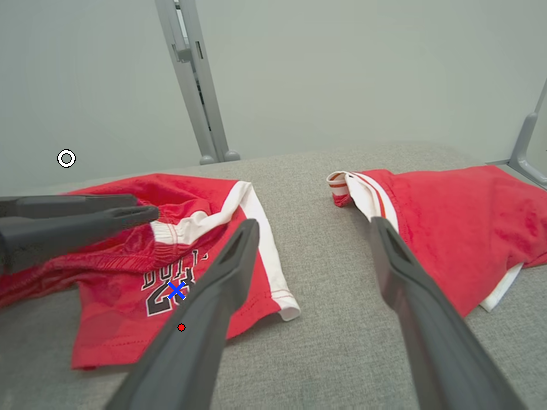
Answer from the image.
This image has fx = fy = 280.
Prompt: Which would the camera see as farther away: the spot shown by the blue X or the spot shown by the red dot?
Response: the spot shown by the blue X

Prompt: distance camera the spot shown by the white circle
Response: 73.9 cm

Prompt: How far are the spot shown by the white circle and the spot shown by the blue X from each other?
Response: 70.6 cm

